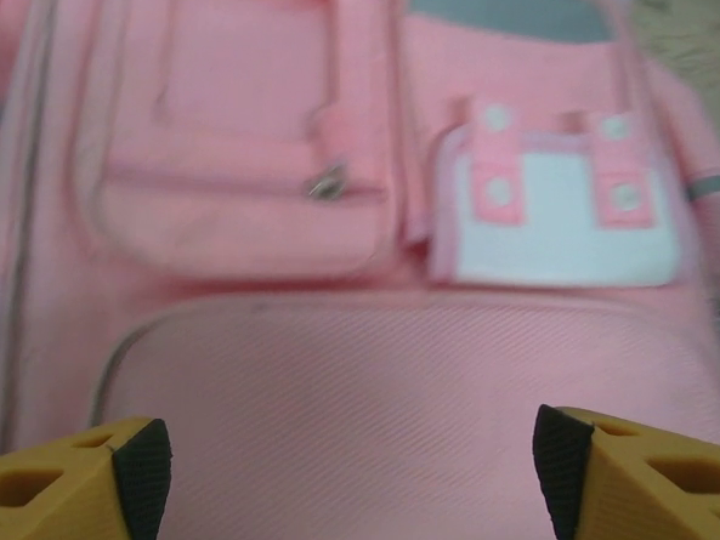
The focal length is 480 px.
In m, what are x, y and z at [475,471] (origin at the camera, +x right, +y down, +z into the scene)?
(0.039, 0.068, 0.161)

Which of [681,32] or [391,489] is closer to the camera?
[391,489]

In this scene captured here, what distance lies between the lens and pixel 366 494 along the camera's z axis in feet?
0.503

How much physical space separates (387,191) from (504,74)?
0.092m

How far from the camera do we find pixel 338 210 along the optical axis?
0.179 m

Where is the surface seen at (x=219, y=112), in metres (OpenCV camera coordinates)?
(-0.056, -0.062, 0.183)

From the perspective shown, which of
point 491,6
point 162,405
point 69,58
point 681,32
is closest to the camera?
point 162,405

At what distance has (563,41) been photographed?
0.240 m

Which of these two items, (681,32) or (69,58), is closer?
(69,58)

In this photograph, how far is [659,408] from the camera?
0.593ft

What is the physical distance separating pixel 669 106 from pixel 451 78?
142 millimetres

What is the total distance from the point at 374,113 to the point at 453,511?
151mm

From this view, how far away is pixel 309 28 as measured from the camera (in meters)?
0.209

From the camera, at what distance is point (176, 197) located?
0.555ft

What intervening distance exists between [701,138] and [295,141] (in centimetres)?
23.6

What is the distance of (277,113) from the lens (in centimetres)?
18.7

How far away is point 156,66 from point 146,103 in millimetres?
21

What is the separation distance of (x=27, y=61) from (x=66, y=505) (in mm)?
188

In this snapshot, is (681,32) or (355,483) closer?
(355,483)

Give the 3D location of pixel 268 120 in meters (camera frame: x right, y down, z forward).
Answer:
(-0.036, -0.059, 0.185)

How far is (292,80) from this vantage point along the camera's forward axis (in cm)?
19.4

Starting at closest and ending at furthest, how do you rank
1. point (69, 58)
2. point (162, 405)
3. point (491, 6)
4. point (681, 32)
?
point (162, 405)
point (69, 58)
point (491, 6)
point (681, 32)

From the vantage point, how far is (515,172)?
20.6 centimetres
